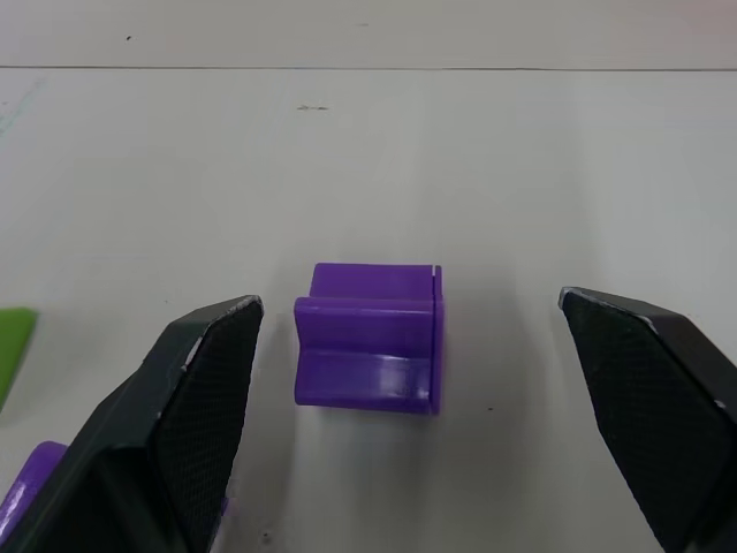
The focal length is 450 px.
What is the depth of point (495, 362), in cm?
10.9
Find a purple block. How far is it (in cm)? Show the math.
Pixel: (370, 319)
Endpoints: (368, 408), (370, 265)
Size in the image = √((370 - 368)² + (408 - 265)²) = 143 px
Physical size ≈ 3.1 cm
Distance from the camera = focal length · physical size / size in the image = 450 · 3.1 / 143 = 9.8 cm
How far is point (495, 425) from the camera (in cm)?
10.2
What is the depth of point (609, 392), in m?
0.08
